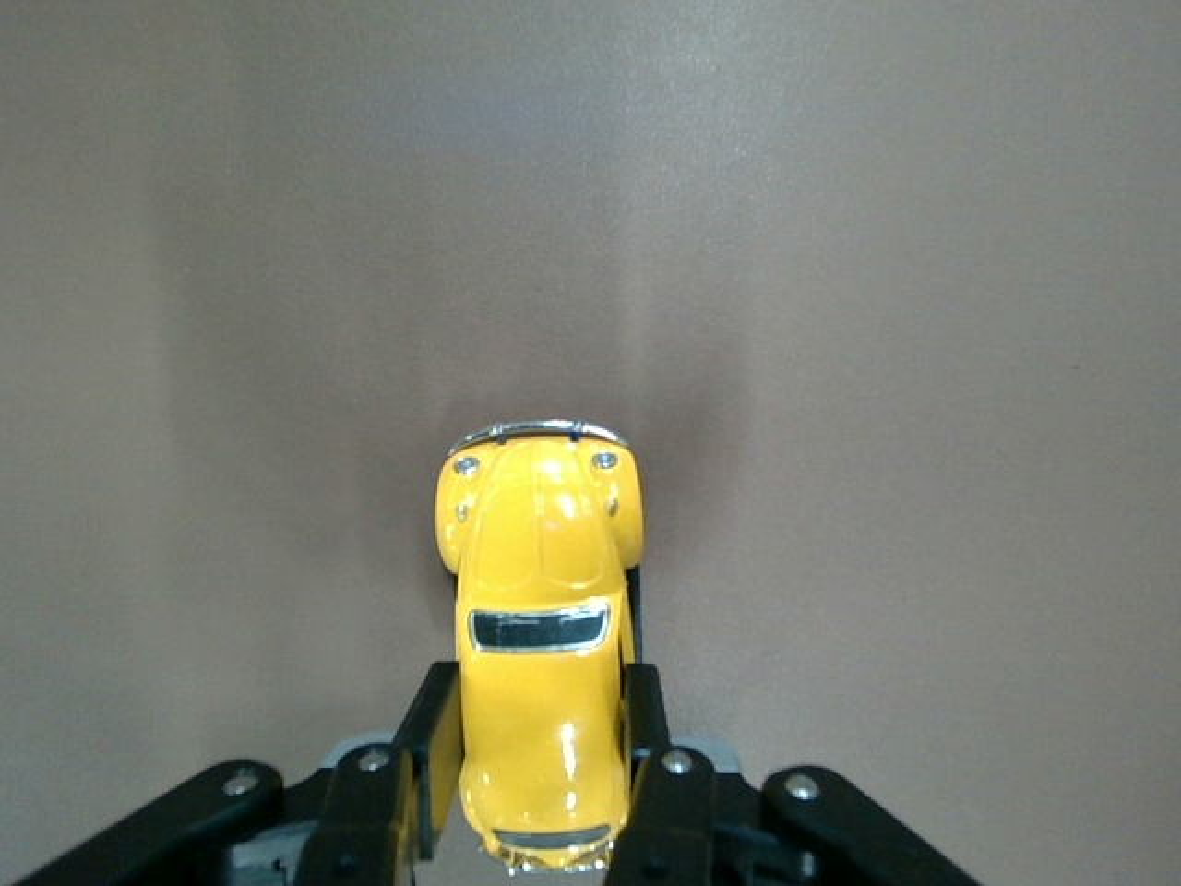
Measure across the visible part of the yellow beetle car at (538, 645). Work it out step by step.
Physical size ~ 3.9 cm
Edge pixels: (456, 645), (635, 645)
Apparent size = 635 - 456 = 179 px
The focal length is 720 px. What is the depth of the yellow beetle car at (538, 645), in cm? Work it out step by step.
Distance from the camera = focal length * physical size / apparent size = 720 * 3.9 / 179 = 15.7 cm
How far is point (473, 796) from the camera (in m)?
0.15
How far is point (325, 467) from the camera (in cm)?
17.4
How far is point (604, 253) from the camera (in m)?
0.17
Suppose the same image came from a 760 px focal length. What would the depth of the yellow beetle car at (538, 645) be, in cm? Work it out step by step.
Distance from the camera = focal length * physical size / apparent size = 760 * 3.9 / 179 = 16.6 cm
